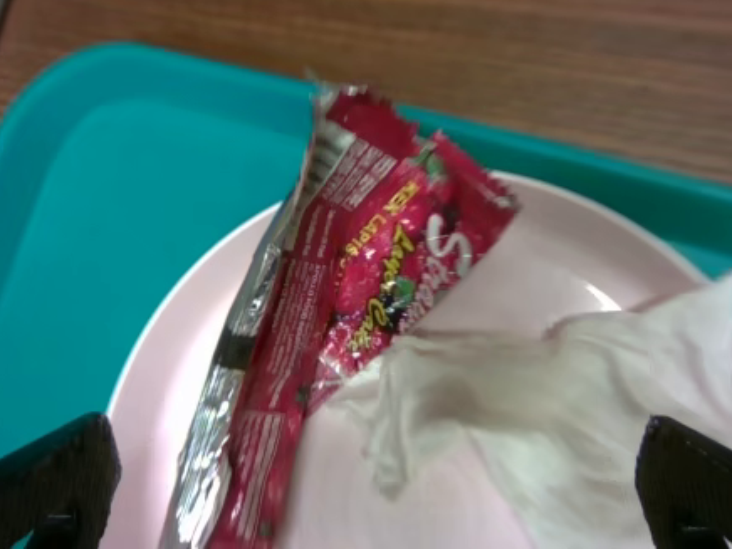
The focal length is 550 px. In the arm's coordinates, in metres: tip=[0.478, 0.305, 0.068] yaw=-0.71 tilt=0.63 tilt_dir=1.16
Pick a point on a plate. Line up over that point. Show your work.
Plate: at (575, 262)
Spot straight below the gripper: (418, 405)
Error right in the image ≈ 0.042 m
Error up in the image ≈ 0.037 m
Image right, in the arm's axes = (cos(yaw), sin(yaw)) = (cos(-0.71), sin(-0.71)) = (0.758, -0.652)
Image up, in the arm's axes = (-sin(yaw), cos(yaw)) = (0.652, 0.758)
Move = error right × image right + error up × image up = 0.042 × (0.758, -0.652) + 0.037 × (0.652, 0.758) = (0.056, 0.001) m
New position = tip + move = (0.478, 0.305) + (0.056, 0.001) = (0.534, 0.306) m
Distance to move = √(0.056² + 0.001²) = 0.056 m
Lined up before the move (within 0.02 m)? 0.056 ≥ 0.02, so no
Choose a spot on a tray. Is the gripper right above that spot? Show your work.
Tray: at (150, 143)
Spot straight below the gripper: (418, 405)
Error right in the image ≈ -0.098 m
Error up in the image ≈ 0.085 m
Image right, in the arm's axes = (cos(yaw), sin(yaw)) = (cos(-0.71), sin(-0.71)) = (0.758, -0.652)
Image up, in the arm's axes = (-sin(yaw), cos(yaw)) = (0.652, 0.758)
Move = error right × image right + error up × image up = -0.098 × (0.758, -0.652) + 0.085 × (0.652, 0.758) = (-0.019, 0.128) m
New position = tip + move = (0.478, 0.305) + (-0.019, 0.128) = (0.459, 0.433) m
Distance to move = √((-0.019)² + 0.128²) = 0.129 m
Lined up (within 0.02 m)? 0.129 ≥ 0.02, so no
